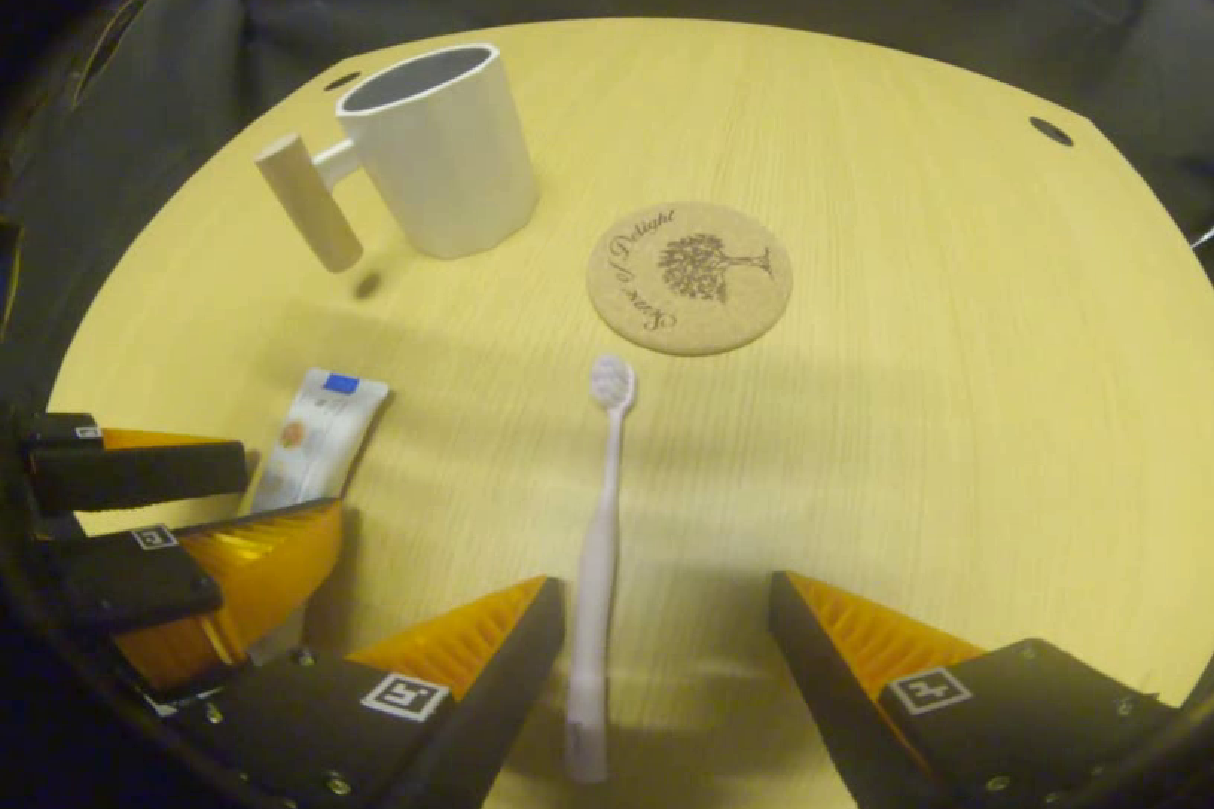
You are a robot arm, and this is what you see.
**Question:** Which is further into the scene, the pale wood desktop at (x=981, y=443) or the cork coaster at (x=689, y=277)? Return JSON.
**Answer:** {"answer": "cork coaster"}

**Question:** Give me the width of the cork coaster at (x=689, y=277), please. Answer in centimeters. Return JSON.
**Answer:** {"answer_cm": 9.3}

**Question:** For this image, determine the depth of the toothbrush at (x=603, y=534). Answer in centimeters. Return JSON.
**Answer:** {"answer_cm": 16.4}

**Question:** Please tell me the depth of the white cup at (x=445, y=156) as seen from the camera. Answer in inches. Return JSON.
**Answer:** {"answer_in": 6.6}

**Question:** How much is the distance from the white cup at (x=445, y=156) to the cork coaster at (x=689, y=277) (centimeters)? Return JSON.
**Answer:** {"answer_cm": 12.4}

